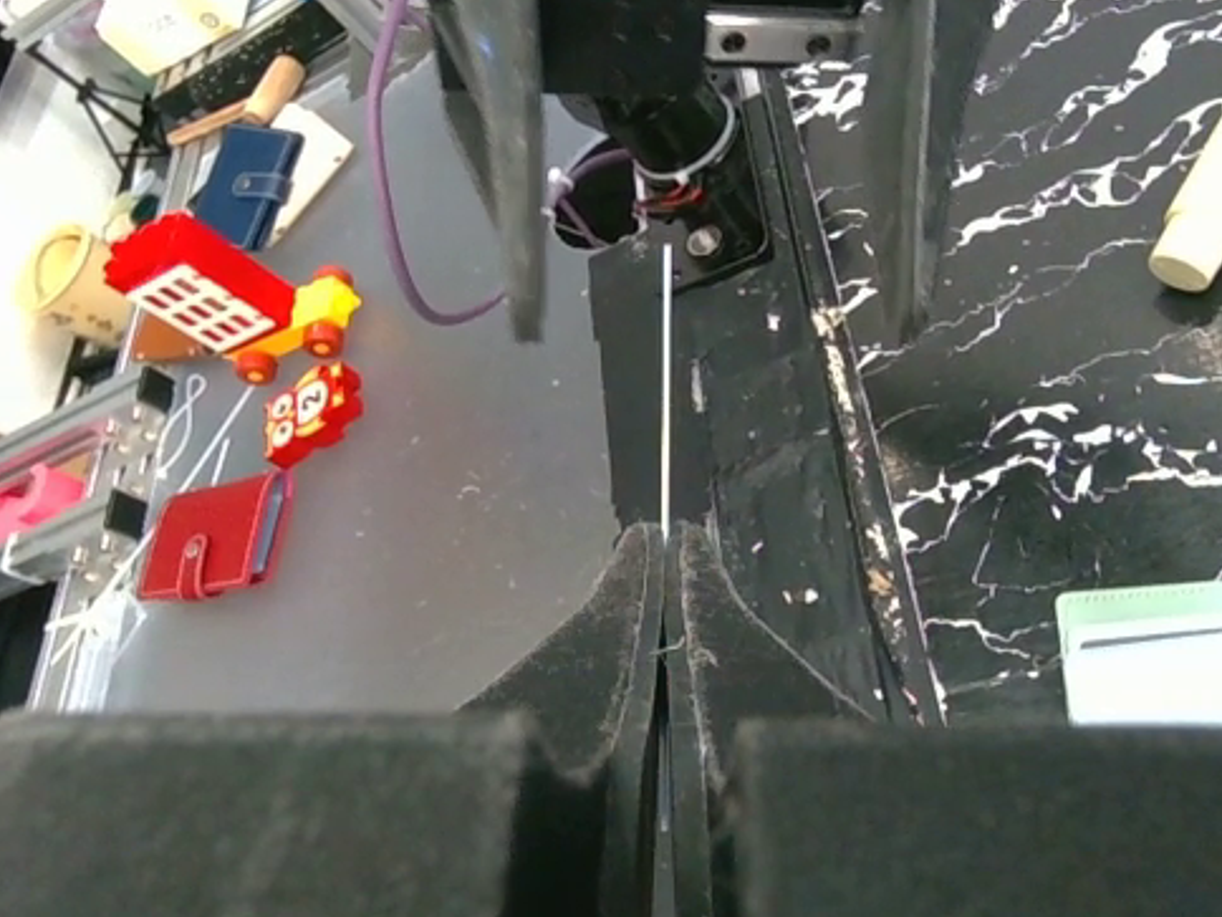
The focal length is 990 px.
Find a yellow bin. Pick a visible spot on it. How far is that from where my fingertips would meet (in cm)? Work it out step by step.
Where the fingertips would meet: pixel (668, 548), depth ≈ 14.9 cm
Yellow bin: pixel (61, 286), depth ≈ 235.1 cm
Ahead = object depth - fingertip depth = 235.1 - 14.9 = 220.2 cm
Right of the fingertips ≈ -147.6 cm
Down from the fingertips ≈ -33.2 cm
Straight-line distance = √(ahead² + right² + down²) = √(220.2² + (-147.6)² + (-33.2)²) = 267.2 cm
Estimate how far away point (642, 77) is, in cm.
22.2
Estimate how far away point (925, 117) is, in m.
0.173
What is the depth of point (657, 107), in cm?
53.0
